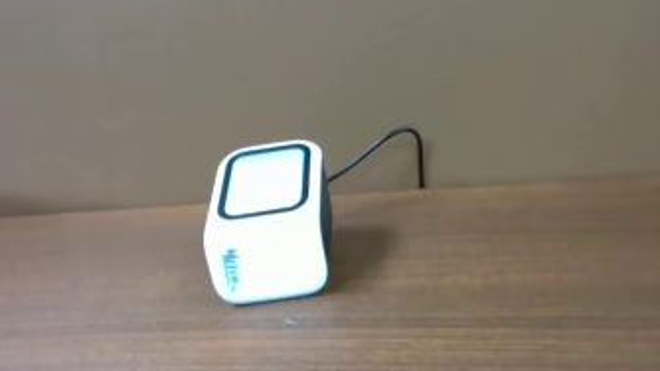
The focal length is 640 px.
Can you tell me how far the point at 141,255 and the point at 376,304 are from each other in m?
0.271

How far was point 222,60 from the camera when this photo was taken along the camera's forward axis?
65.1 cm

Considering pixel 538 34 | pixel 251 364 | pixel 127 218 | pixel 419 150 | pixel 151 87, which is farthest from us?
pixel 127 218

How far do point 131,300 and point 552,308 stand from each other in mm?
343

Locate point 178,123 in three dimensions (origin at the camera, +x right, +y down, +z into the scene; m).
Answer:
(-0.152, -0.063, 0.698)

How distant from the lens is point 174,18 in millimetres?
647

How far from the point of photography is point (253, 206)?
508 mm

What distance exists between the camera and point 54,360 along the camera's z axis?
49.7 centimetres

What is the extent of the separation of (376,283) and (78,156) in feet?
1.371

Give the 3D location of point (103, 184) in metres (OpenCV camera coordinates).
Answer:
(-0.247, 0.000, 0.763)

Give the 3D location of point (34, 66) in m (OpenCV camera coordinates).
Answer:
(-0.298, -0.121, 0.720)

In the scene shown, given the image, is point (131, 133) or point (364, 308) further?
point (131, 133)

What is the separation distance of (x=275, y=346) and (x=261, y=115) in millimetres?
284

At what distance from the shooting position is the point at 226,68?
2.143 feet

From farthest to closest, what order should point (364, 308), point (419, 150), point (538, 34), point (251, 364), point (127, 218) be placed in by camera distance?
point (127, 218) → point (419, 150) → point (538, 34) → point (364, 308) → point (251, 364)

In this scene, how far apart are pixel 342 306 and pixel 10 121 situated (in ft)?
1.574

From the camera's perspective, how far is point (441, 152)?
0.621 m

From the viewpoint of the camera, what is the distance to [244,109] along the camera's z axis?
66.7cm

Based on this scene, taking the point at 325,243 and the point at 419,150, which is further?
the point at 419,150

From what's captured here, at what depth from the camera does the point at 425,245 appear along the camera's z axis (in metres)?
0.532

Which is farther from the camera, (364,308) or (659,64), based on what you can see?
(659,64)

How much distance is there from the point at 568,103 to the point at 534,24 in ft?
0.257

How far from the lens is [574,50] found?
541 mm
